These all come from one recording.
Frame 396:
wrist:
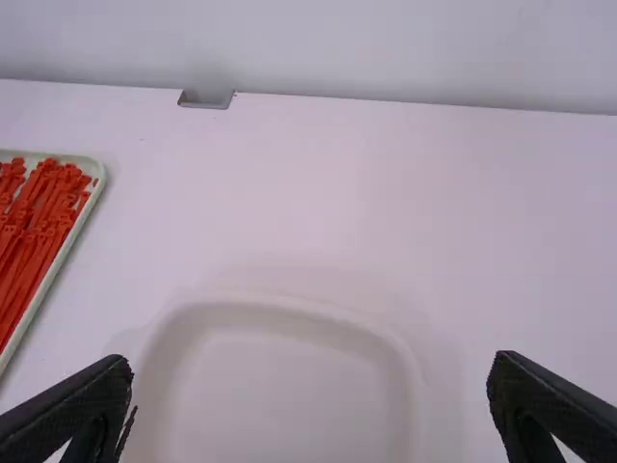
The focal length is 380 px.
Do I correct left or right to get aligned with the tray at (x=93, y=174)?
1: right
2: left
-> 2: left
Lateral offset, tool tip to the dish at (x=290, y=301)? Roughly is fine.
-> 15 mm left
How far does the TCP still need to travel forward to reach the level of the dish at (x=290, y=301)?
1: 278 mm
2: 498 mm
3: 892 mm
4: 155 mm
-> 4: 155 mm
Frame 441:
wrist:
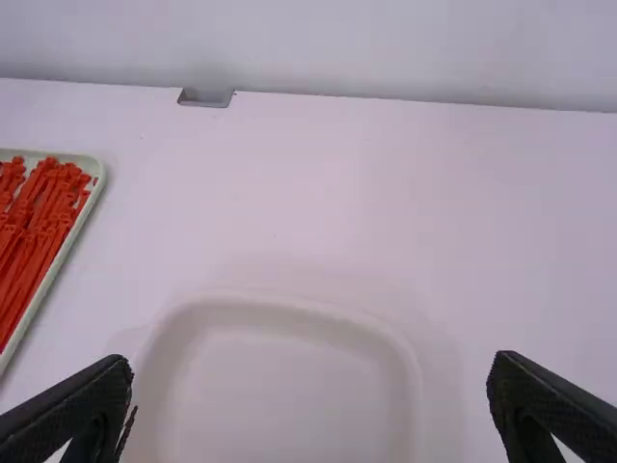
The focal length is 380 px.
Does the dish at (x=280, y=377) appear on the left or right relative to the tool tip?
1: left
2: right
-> 1: left
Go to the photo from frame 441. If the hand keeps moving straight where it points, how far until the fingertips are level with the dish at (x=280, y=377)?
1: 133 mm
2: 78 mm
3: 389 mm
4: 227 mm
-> 1: 133 mm
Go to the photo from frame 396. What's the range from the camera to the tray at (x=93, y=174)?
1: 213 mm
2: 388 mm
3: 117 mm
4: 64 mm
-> 2: 388 mm
